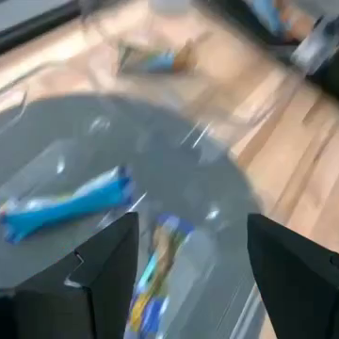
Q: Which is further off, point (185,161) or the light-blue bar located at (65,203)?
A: point (185,161)
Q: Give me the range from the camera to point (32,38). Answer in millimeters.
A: 416 millimeters
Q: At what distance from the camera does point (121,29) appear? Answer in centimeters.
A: 47.4 centimeters
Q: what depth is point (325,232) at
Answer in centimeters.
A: 39.1 centimeters
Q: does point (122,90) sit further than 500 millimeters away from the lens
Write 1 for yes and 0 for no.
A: 0
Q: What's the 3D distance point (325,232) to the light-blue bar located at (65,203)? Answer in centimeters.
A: 32.0 centimeters
